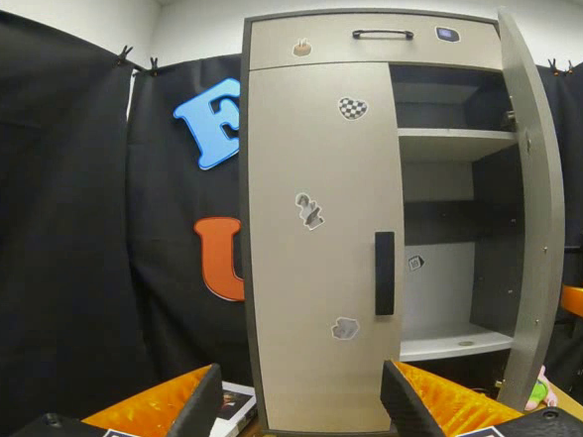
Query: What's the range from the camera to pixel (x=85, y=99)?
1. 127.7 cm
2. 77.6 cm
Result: 2
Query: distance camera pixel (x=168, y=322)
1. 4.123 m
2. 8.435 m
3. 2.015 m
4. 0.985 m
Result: 4
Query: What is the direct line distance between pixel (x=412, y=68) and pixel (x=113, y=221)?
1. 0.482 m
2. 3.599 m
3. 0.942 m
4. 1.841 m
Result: 3
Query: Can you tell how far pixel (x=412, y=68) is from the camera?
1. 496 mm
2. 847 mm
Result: 1
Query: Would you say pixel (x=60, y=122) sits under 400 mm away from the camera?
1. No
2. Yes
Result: 1
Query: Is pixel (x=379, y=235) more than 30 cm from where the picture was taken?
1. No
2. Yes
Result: 2
